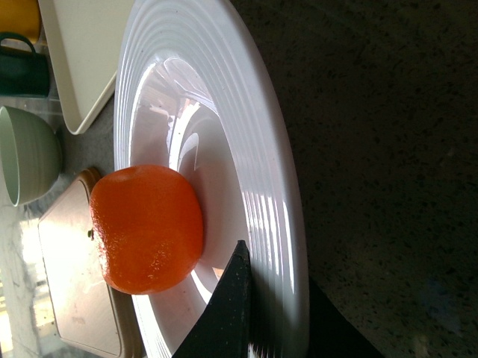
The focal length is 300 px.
What width must the gripper clear to close on the orange? (in mm)
52 mm
